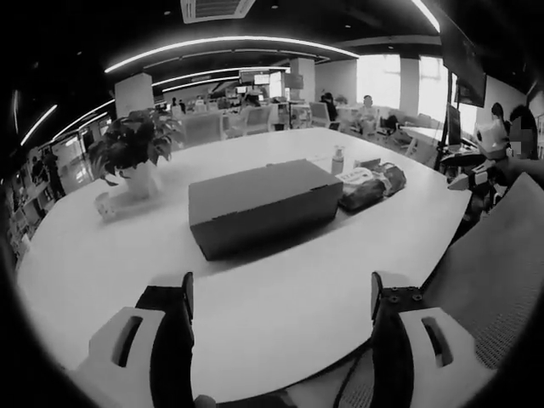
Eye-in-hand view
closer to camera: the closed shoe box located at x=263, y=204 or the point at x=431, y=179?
Comparing the closed shoe box located at x=263, y=204 and the point at x=431, y=179, the smaller distance from the camera belongs to the closed shoe box located at x=263, y=204.

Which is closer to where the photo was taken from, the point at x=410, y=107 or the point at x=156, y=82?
Of the point at x=410, y=107 and the point at x=156, y=82, the camera is closer to the point at x=410, y=107.

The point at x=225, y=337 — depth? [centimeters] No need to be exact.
From the lens, the point at x=225, y=337 is about 18 cm away.

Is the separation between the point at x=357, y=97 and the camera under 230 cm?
no

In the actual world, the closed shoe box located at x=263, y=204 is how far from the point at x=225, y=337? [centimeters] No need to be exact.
The direct distance between the closed shoe box located at x=263, y=204 and the point at x=225, y=337 works out to 22 cm.

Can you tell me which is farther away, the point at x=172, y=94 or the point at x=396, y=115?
Of the pair the point at x=172, y=94 and the point at x=396, y=115, the one farther out is the point at x=172, y=94.

